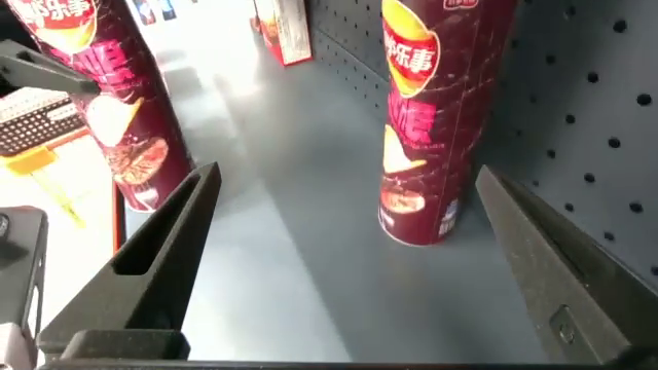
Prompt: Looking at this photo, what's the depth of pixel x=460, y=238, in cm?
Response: roughly 27.5 cm

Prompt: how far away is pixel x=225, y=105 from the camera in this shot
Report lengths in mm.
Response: roughly 447 mm

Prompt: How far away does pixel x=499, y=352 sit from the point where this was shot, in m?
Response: roughly 0.217 m

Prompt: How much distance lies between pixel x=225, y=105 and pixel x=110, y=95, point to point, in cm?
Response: roughly 22.8 cm

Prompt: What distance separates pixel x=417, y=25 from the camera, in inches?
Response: roughly 6.0 in

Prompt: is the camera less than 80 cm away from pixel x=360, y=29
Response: yep

